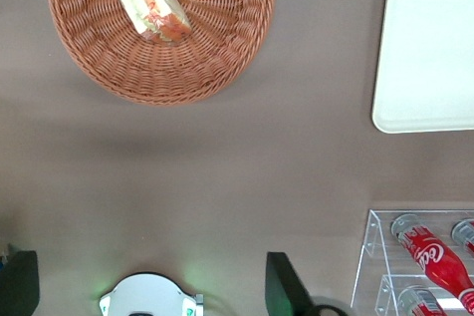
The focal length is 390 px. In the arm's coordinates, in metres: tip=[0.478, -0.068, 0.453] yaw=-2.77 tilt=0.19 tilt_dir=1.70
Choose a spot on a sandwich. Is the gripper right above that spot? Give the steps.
Sandwich: pixel (155, 13)
Spot straight below the gripper: (187, 69)
Gap right in the image ≈ -0.032 m
Gap up in the image ≈ 0.083 m
Image right, in the arm's axes = (cos(yaw), sin(yaw)) = (cos(-2.77), sin(-2.77)) = (-0.932, -0.363)
Image up, in the arm's axes = (-sin(yaw), cos(yaw)) = (0.363, -0.932)
Move = gap right · image right + gap up · image up = -0.032 · (-0.932, -0.363) + 0.083 · (0.363, -0.932) = (0.060, -0.066) m
New position = tip + move = (0.478, -0.068) + (0.060, -0.066) = (0.538, -0.134) m
Distance to move = √(0.060² + (-0.066)²) = 0.089 m
Lined up (within 0.02 m)? 0.089 ≥ 0.02, so no
